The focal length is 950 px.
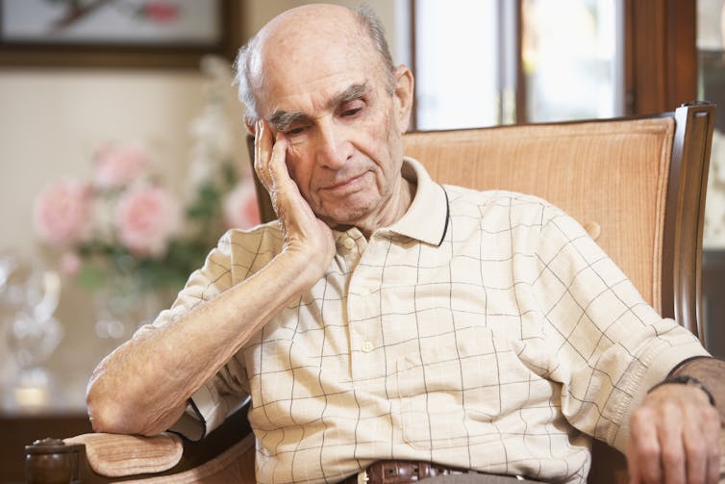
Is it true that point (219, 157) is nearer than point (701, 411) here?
No

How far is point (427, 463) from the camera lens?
4.65ft

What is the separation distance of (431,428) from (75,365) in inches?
109

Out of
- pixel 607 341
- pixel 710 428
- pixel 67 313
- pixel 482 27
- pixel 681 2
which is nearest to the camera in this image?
pixel 710 428

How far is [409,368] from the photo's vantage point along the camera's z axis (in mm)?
1472

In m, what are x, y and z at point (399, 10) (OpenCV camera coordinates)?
(0.13, -0.83, 3.42)

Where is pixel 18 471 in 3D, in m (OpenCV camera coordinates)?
(-1.19, 0.79, 3.29)

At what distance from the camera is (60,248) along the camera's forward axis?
394cm

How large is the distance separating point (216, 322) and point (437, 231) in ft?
1.30

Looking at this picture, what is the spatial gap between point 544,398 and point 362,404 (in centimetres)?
28

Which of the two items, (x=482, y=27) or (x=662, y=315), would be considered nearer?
(x=662, y=315)

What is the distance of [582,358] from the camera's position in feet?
4.78

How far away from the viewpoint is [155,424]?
1.49 metres

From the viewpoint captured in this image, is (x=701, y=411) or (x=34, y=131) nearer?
(x=701, y=411)

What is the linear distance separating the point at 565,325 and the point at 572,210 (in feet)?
1.03

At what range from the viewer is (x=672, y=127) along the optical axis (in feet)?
5.50

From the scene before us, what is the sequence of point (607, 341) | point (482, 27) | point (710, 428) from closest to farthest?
point (710, 428) → point (607, 341) → point (482, 27)

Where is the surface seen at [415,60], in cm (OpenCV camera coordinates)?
(18, -63, 327)

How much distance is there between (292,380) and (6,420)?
2.08 meters

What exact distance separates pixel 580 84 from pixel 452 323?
5.34ft

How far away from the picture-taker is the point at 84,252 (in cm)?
357

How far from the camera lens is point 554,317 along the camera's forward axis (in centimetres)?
150

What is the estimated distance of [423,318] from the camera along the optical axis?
1.50 meters
